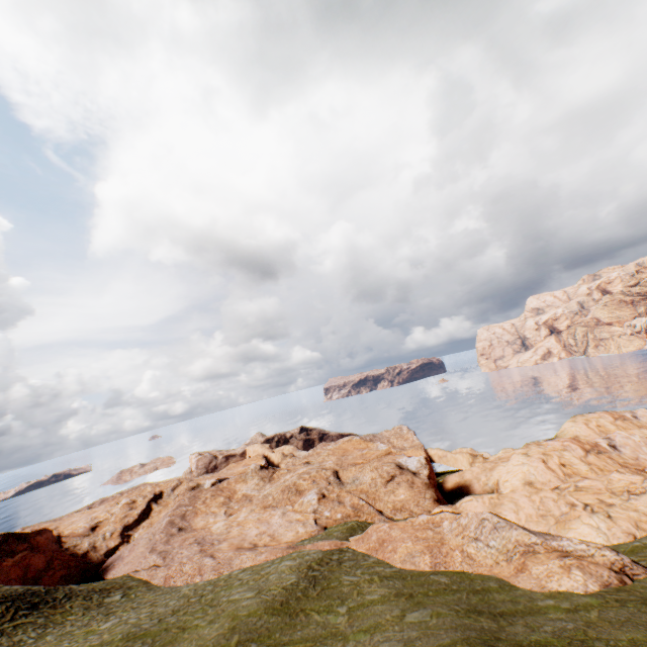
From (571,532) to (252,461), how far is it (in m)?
70.1

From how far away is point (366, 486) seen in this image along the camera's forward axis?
4228cm

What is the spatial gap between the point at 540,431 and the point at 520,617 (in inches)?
3099

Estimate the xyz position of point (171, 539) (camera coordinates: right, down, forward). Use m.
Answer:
(-18.06, 25.62, 38.41)

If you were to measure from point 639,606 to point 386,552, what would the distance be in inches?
552

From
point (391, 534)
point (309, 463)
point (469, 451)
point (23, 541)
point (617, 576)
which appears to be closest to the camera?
point (617, 576)

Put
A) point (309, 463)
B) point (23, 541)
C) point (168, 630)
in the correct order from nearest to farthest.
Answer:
1. point (168, 630)
2. point (23, 541)
3. point (309, 463)

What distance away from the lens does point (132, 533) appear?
51719mm

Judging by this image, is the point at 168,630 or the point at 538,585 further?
the point at 168,630

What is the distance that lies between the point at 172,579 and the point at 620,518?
34963 millimetres

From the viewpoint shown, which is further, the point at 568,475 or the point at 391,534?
the point at 568,475

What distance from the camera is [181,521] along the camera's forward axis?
43.8 meters

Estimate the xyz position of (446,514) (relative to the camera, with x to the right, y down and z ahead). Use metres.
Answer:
(9.27, 14.39, 24.42)

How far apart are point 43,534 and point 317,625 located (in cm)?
4391

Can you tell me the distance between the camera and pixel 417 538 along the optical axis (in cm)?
2303

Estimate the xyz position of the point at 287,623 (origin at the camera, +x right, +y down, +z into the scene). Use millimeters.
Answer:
(-1720, 14369, 15508)

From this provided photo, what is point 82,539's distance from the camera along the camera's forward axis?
163 feet

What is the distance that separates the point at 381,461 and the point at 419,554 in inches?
948

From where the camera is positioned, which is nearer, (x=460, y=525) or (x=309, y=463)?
(x=460, y=525)

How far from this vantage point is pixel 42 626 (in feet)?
70.9

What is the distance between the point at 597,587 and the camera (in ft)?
48.0

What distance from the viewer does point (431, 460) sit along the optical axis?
6575 cm

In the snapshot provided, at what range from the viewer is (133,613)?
72.7 feet
